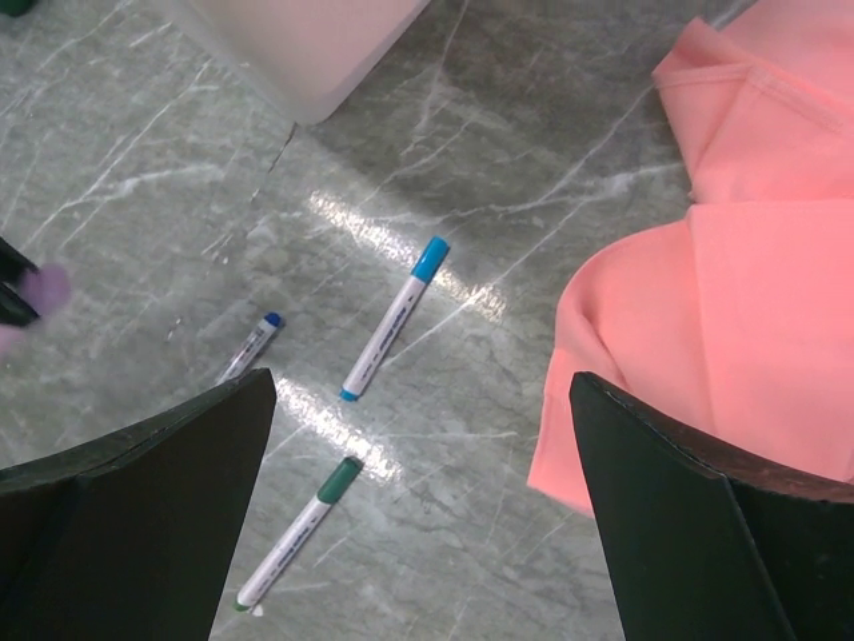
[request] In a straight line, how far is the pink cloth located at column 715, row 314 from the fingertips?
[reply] 18.2 cm
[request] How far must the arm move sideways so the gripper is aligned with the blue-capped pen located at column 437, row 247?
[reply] Right: 0.4 cm
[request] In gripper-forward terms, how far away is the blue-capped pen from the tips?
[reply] 17.6 cm
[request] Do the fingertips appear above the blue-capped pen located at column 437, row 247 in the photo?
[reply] No
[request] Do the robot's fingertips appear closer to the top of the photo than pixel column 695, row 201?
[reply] No
